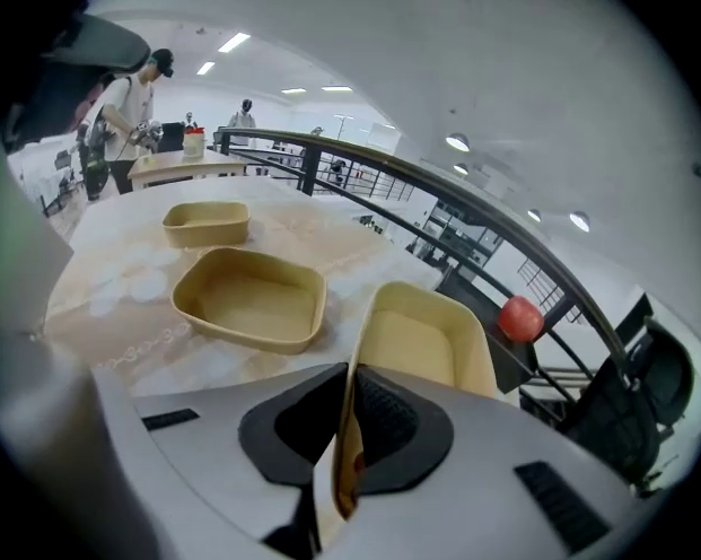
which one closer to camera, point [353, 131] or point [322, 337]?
Point [322, 337].

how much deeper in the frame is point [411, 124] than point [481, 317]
121.9 inches.

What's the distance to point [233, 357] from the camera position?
6.0 inches.

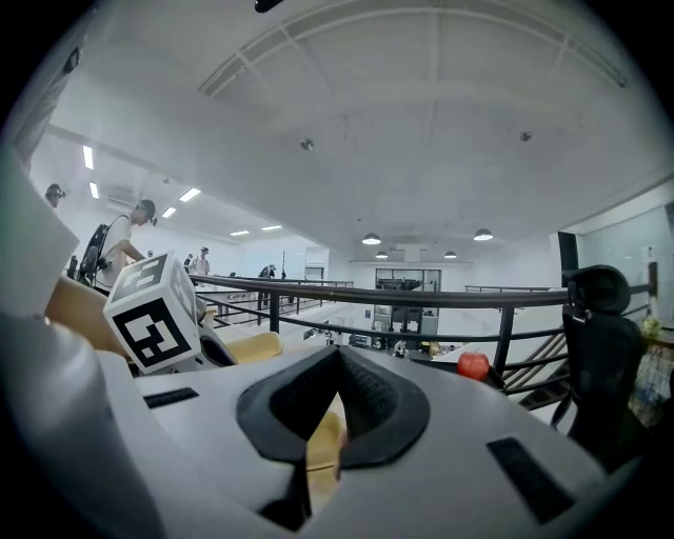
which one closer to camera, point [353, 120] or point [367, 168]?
Point [353, 120].

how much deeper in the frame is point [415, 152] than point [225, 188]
17.2 inches.

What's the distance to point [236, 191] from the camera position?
86.1 inches.

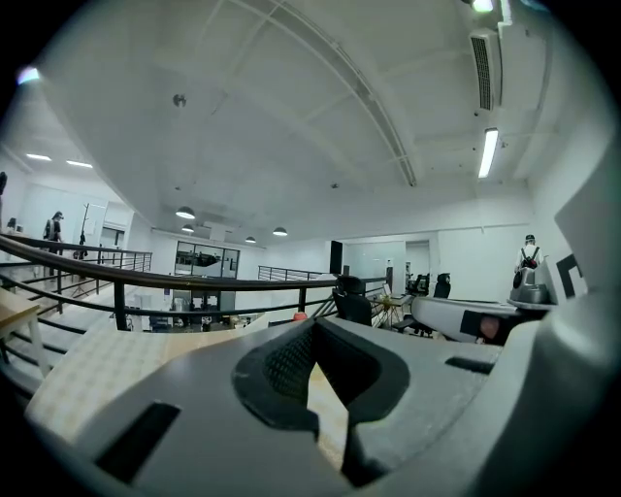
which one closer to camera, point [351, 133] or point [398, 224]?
Point [351, 133].

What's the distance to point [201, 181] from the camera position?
133.2 inches.

